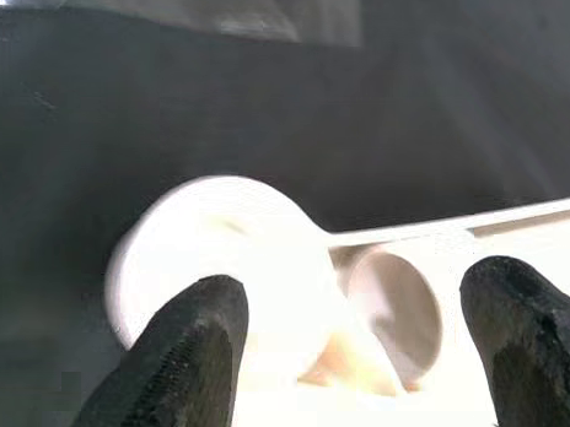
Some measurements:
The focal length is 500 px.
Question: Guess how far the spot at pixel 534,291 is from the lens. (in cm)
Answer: 7.6 cm

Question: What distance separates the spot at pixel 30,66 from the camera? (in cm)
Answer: 15.0 cm

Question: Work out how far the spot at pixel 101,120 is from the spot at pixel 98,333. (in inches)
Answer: 2.5 in

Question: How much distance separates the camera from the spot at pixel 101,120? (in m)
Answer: 0.157 m

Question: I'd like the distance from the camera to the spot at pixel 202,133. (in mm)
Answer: 173 mm

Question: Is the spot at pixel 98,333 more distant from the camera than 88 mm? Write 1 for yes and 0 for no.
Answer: 1

